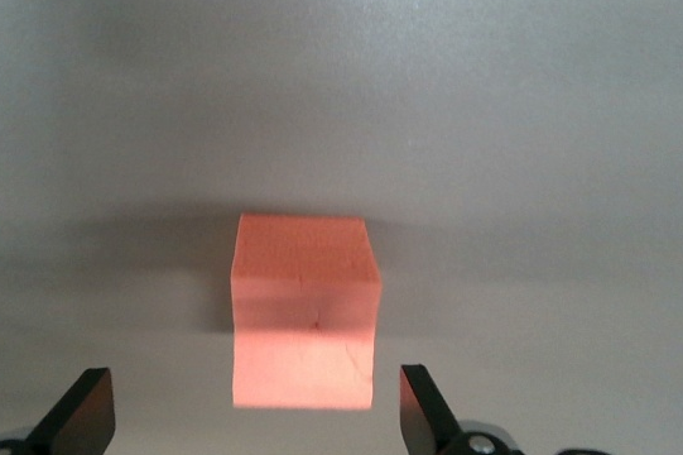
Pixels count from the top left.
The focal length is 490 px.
Prompt: what's the in-plane offset to the orange block at (303, 310) from the tool tip's line
I need it in centimetres. Tell me briefly.
Response: 1.6 cm to the right and 1.3 cm up should do it.

